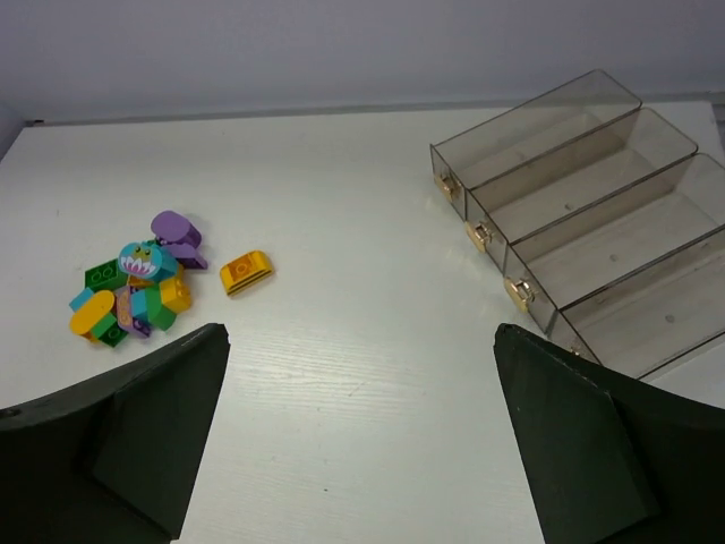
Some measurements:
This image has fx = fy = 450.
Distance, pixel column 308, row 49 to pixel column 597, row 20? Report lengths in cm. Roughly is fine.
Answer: 37 centimetres.
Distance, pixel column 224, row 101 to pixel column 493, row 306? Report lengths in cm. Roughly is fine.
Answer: 55 centimetres.
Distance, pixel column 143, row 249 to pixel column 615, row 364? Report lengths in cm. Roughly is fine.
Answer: 52 centimetres.
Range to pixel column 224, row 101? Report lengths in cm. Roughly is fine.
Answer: 74 centimetres.
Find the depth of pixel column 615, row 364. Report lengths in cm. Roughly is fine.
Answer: 42 centimetres.
